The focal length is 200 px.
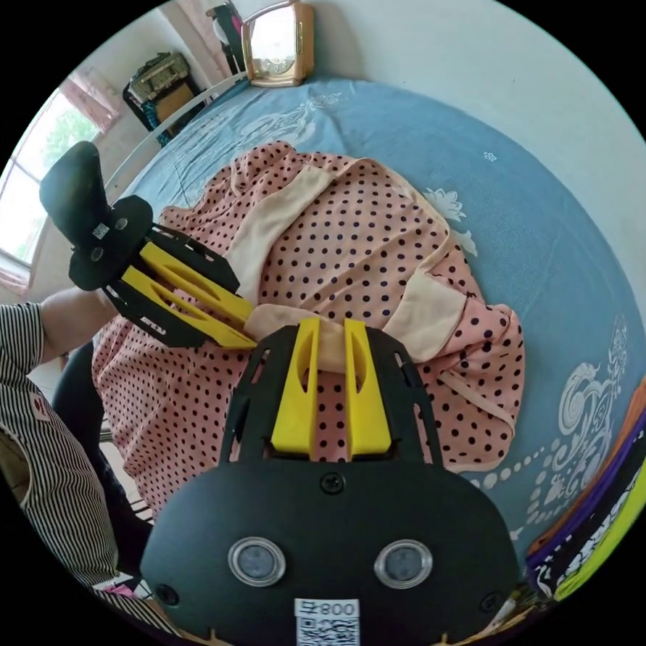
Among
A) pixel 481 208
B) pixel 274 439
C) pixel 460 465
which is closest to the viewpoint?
pixel 274 439

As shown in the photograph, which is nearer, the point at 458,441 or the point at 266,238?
the point at 458,441

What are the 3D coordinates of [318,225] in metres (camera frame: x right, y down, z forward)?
(-0.007, -0.134, 0.261)

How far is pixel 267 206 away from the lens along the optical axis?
274mm

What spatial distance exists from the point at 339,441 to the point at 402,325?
137 mm

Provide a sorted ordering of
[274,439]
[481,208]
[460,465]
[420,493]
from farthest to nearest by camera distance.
[481,208] → [460,465] → [274,439] → [420,493]

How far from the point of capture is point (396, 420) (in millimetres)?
64

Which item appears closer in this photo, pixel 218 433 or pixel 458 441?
pixel 458 441

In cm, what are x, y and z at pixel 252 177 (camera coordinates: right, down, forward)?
(-12.8, -25.6, 29.7)

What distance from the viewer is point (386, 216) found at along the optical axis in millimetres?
237

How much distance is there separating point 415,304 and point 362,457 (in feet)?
0.566

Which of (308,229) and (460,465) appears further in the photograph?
(308,229)

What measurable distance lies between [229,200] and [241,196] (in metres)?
0.028

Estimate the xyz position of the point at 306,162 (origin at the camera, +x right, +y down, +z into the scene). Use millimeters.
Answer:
(-31, -265, 277)

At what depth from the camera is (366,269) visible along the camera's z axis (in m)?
0.234

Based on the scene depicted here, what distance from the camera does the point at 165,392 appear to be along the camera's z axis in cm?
26.5

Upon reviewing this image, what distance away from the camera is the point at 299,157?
287 millimetres

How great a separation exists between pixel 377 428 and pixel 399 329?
0.148m

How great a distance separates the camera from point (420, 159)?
0.247 metres

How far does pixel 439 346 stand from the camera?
0.552 ft

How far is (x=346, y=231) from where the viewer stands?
0.249 metres

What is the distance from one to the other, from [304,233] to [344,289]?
0.102 metres

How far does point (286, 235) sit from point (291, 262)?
1.85 inches
